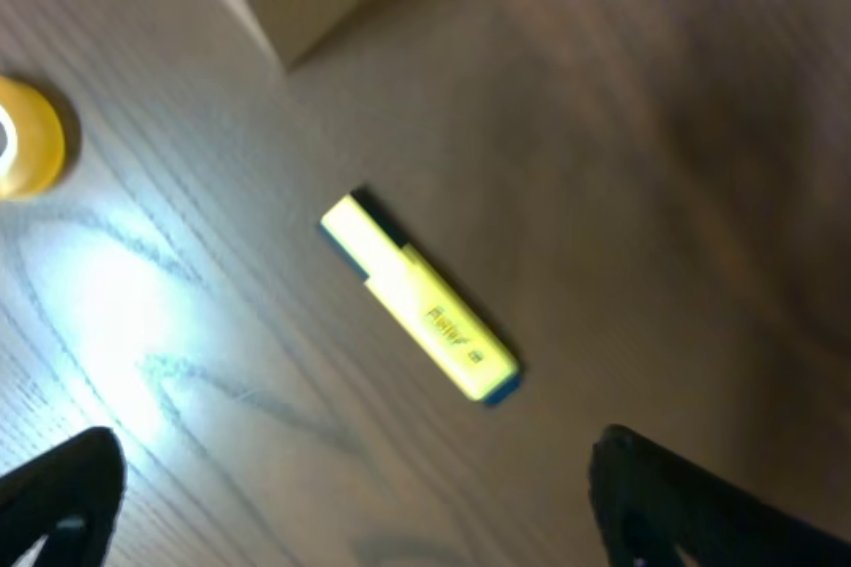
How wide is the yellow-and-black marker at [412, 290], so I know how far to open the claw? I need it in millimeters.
It's about 26 millimeters across.

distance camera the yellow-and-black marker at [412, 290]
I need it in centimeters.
Its depth is about 22 centimeters.

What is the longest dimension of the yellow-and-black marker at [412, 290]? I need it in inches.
It comes to about 4 inches.

